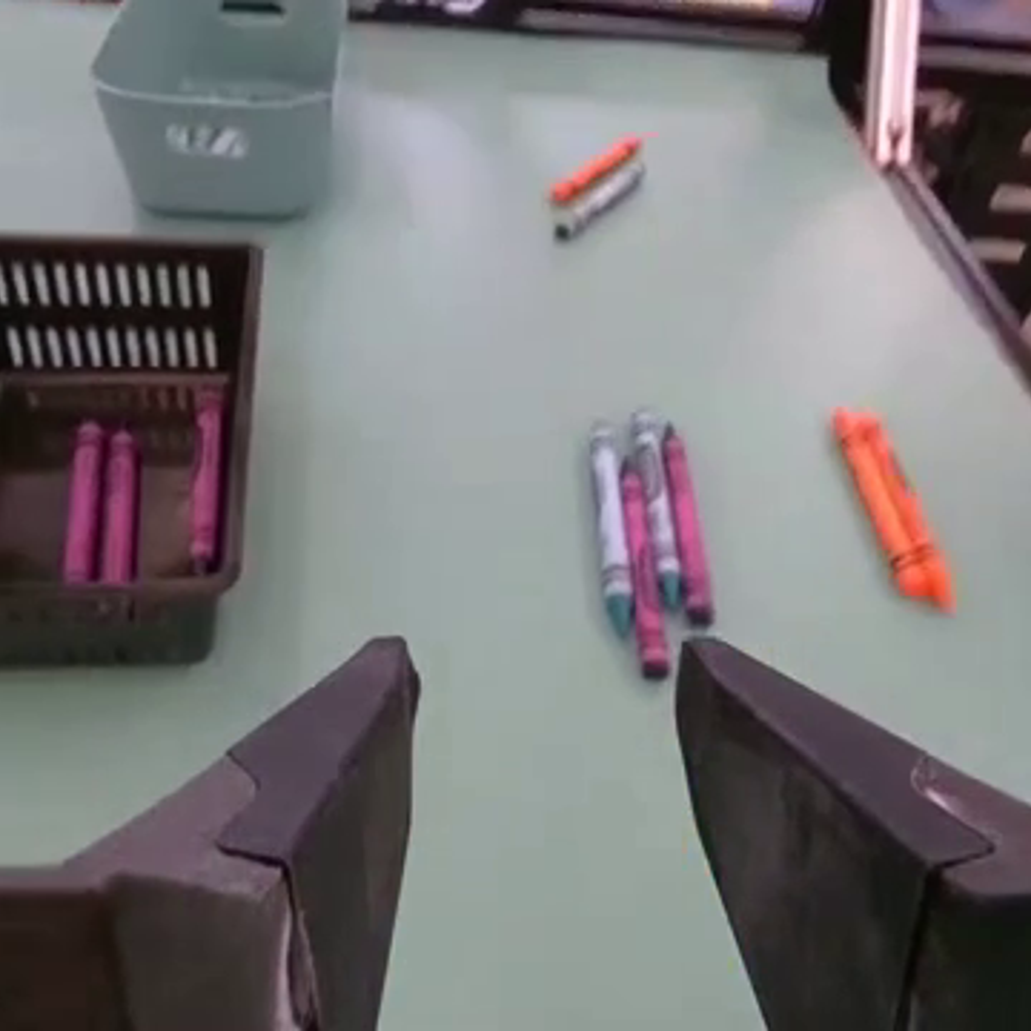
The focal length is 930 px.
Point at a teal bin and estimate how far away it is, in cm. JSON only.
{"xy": [213, 73], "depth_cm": 50.6}
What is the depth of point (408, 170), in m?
0.477
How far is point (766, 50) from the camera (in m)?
0.637
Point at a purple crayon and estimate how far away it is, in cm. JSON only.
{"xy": [87, 459], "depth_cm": 31.2}
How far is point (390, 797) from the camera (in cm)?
8.8
